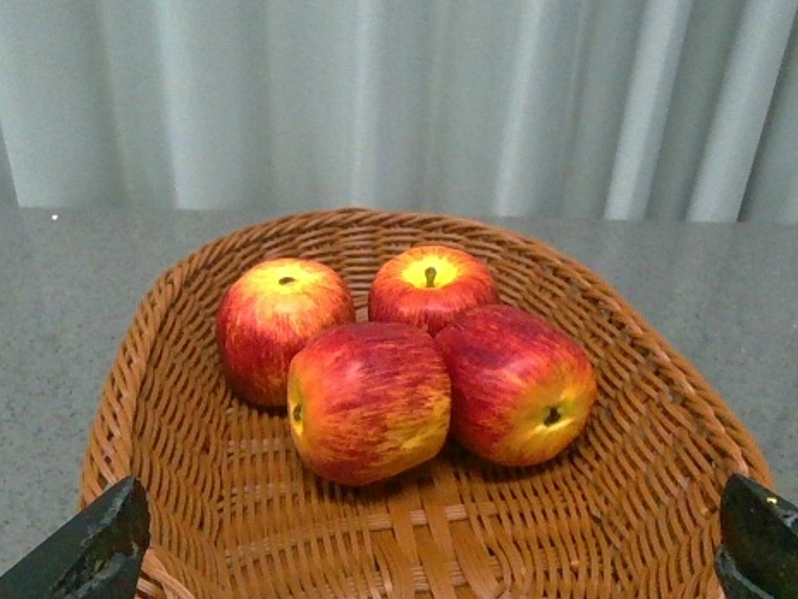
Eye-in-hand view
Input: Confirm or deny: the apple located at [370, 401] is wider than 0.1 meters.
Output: nope
